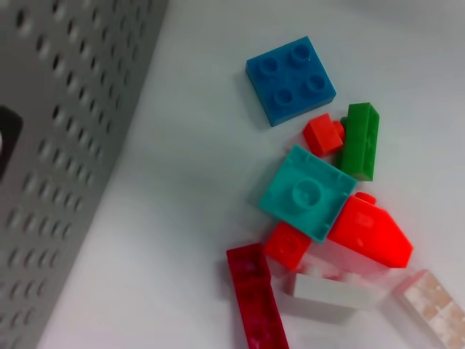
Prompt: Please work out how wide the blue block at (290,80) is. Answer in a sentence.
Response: From the image, the width of the blue block at (290,80) is estimated at 1.3 inches.

